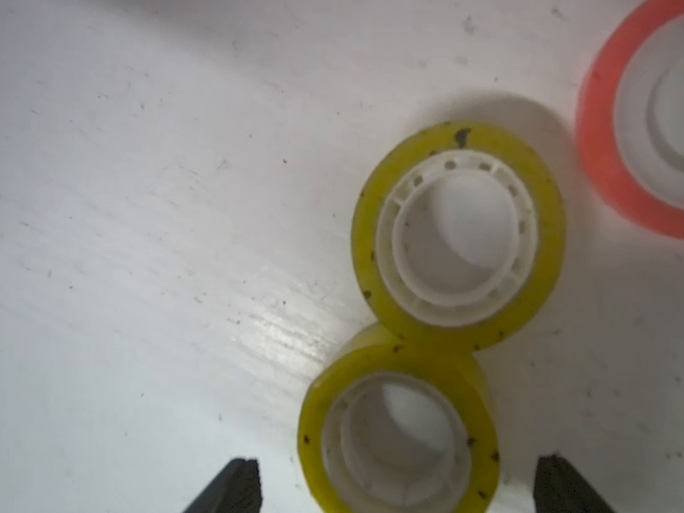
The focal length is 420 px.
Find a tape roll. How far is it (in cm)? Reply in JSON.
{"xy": [419, 447], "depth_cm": 11.4}
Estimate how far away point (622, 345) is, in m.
0.103
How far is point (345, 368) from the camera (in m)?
0.092
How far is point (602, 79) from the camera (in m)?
0.090
